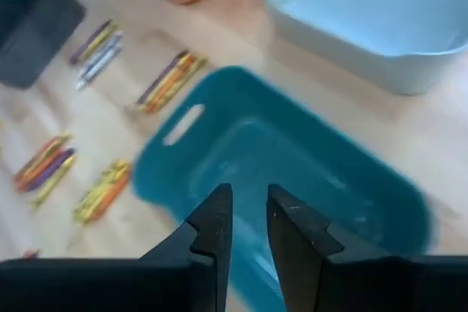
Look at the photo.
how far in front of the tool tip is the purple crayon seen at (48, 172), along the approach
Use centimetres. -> 26.3 centimeters.
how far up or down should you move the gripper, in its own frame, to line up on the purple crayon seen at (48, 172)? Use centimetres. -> 10.8 centimeters down.
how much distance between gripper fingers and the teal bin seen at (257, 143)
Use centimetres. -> 18.9 centimeters.
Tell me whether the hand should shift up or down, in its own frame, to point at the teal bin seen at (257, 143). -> Down.
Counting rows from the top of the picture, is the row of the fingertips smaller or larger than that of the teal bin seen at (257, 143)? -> Larger.
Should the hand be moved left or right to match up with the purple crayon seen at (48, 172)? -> Left.
